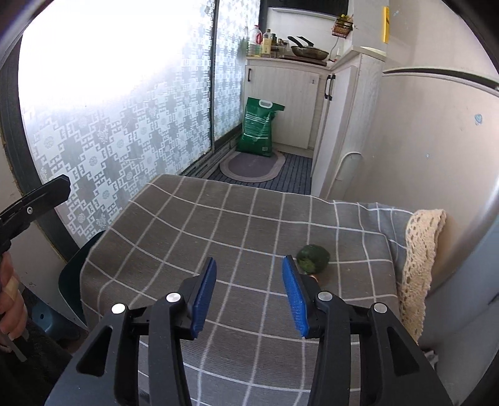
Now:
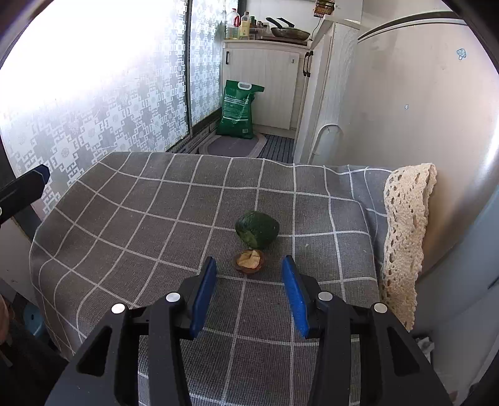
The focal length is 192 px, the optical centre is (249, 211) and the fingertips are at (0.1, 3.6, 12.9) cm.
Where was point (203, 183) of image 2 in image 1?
[261, 215]
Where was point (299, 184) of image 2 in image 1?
[340, 220]
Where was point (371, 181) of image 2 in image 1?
[396, 220]
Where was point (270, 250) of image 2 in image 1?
[322, 274]
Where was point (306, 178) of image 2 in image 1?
[344, 214]
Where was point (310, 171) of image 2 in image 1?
[348, 208]
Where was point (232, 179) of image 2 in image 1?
[286, 213]
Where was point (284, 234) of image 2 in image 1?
[331, 261]
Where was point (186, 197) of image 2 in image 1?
[246, 227]
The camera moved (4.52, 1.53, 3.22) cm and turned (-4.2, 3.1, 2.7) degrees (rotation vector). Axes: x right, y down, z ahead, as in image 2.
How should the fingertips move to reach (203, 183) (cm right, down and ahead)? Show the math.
Same point in image 1: (261, 215)
Lens distortion: small
Corrected for the turn = (261, 215) rotated by (4.2, -3.1, -2.7) degrees = (250, 201)
Parallax in x = 250 − 203 = 47 px
Pixels from centre = 250 − 249 = 1 px
Depth = (focal length × move right − pixels from centre × move ahead) / parallax = (192 × 4.52 − 1 × 3.22) / 47 = (867.84 − 3.22) / 47 = 864.62 / 47 = 18.4 cm
Right of the camera = (x − centre x) × depth / focal length = (203 − 249) × 18.4 / 192 = -4.4 cm
Down from the camera = (y − centre y) × depth / focal length = (183 − 211) × 18.4 / 192 = -2.7 cm
From the fingertips = (right, down, depth) − fingertips = (-4.4, -2.7, 18.4) − (0.1, 3.6, 12.9) = (-4.5, -6.3, 5.5) cm
Between the fingers? no
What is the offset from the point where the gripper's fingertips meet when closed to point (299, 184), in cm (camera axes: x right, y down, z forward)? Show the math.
Same point in image 1: (340, 220)
Lens distortion: too large to triangulate
Depth ≈ 17.0 cm
Right of the camera ≈ 4.6 cm
Down from the camera ≈ -2.5 cm
From the fingertips = (right, down, depth) − fingertips = (4.6, -2.5, 17.0) − (0.1, 3.6, 12.9) = (4.5, -6.1, 4.1) cm
Between the fingers? no
